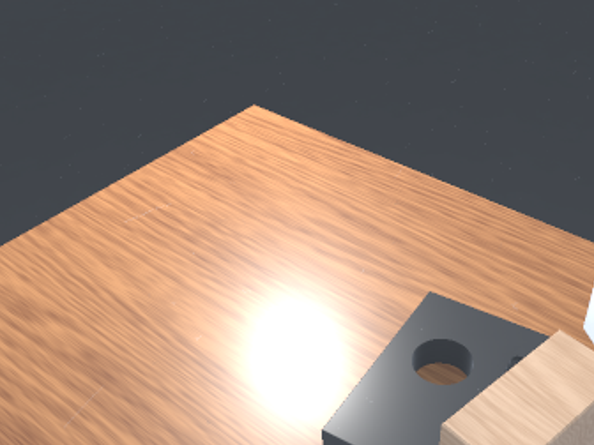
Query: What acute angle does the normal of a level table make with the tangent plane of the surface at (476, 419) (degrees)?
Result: 90
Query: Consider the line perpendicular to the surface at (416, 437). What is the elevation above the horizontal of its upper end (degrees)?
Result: 90
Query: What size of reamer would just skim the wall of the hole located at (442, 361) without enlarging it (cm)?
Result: 3.6
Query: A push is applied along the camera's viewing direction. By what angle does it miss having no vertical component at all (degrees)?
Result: 37
